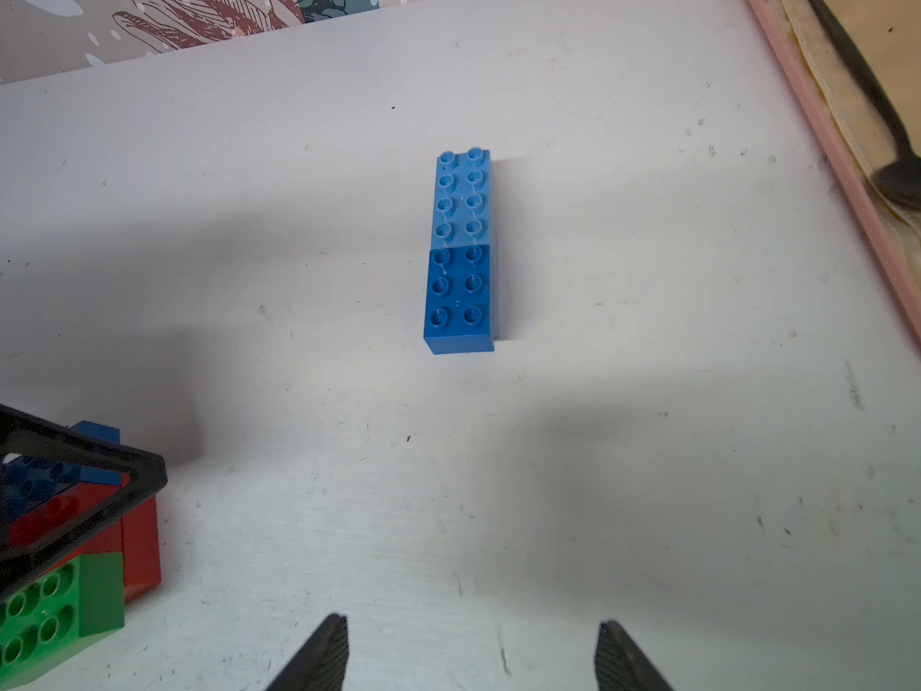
<question>Approaching the blue studded plastic brick near <462, 181> to sweep it apart from the green studded plastic brick near <63, 612>: come at it from the left or right, in camera terms?</question>
<answer>left</answer>
<question>Viewing this image upside down (turned, not mirrored), which side of the green studded plastic brick near <63, 612> is the blue studded plastic brick near <462, 181> on, right or left?</question>
<answer>left</answer>
<question>If you spun the picture half a turn, which of the blue studded plastic brick near <462, 181> or the green studded plastic brick near <63, 612> would sit lower in the frame?</question>
<answer>the blue studded plastic brick</answer>
